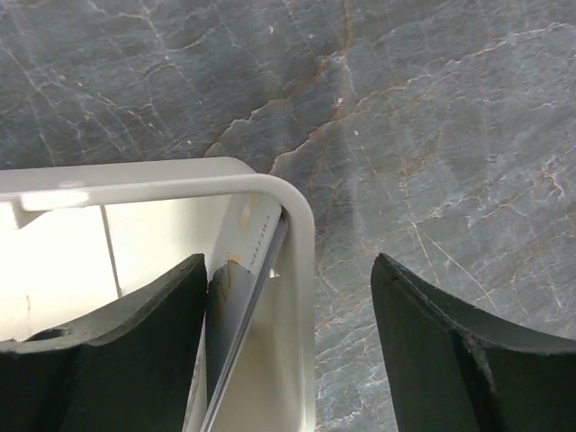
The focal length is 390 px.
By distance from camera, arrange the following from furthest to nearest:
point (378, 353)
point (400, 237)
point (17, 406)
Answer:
1. point (378, 353)
2. point (400, 237)
3. point (17, 406)

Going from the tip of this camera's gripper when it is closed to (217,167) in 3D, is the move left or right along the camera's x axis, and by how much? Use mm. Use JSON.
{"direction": "left", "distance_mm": 26}

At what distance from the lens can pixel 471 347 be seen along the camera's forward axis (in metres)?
0.067

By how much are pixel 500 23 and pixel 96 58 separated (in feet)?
0.510

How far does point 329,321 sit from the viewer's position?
0.188 m

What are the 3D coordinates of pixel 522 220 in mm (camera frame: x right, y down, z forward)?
(114, 2, 187)

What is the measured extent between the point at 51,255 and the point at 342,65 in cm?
13.5

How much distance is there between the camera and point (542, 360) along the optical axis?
0.156 ft

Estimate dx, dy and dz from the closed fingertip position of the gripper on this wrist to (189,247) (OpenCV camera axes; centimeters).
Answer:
(-4.1, -0.4, 1.1)

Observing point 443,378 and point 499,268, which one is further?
point 499,268

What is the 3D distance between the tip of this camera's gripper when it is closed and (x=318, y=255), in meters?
0.029

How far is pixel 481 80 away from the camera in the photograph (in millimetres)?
161

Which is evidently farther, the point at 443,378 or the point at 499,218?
the point at 499,218

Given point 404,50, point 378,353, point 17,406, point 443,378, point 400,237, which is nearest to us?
point 17,406

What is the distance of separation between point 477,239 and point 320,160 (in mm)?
89

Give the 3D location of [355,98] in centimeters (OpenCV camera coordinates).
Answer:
(2.7, -4.7, 15.5)

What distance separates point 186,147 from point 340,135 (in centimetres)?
6.2

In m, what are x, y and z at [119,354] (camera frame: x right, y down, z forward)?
(-0.032, 0.026, 0.074)

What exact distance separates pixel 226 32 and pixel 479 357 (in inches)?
5.10

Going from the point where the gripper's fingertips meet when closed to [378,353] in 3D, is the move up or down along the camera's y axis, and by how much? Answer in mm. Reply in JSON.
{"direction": "down", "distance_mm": 53}

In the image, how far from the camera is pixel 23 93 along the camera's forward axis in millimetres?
136

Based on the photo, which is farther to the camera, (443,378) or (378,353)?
(378,353)

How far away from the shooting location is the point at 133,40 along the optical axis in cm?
13.7

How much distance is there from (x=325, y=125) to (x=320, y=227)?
0.143 ft

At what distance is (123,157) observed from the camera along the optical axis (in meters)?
0.149

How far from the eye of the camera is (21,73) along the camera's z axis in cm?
13.4

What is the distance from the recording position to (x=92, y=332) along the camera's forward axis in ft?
0.250
